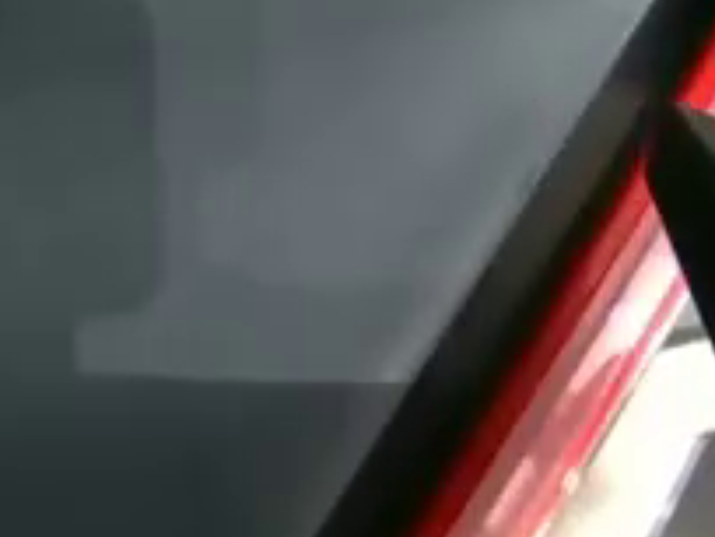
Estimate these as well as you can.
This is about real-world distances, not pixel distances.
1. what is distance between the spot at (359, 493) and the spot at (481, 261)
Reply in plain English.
The Euclidean distance from the spot at (359, 493) to the spot at (481, 261) measures 3.1 centimeters.
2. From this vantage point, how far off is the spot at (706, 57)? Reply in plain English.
The spot at (706, 57) sits 15.9 centimeters from the camera.
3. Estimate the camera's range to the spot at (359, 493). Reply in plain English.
From the viewpoint of this photo, the spot at (359, 493) is 13.8 centimeters away.
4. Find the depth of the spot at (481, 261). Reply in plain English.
The estimated depth of the spot at (481, 261) from the camera is 14.4 centimeters.
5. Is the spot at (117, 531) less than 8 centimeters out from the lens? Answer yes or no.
no
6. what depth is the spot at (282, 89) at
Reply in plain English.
The spot at (282, 89) appears at a camera distance of 14.5 centimeters.
